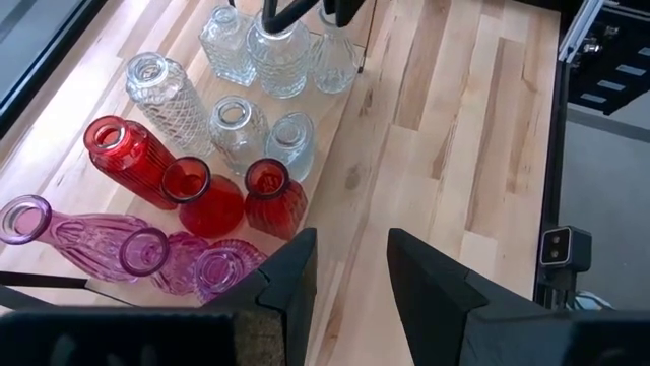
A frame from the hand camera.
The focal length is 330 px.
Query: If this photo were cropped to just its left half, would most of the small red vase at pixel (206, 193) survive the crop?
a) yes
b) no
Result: a)
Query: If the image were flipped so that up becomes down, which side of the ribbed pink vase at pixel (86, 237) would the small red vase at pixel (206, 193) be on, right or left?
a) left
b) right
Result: b)
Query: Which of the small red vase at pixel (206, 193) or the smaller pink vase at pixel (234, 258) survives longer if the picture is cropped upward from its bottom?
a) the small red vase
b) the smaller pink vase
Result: a)
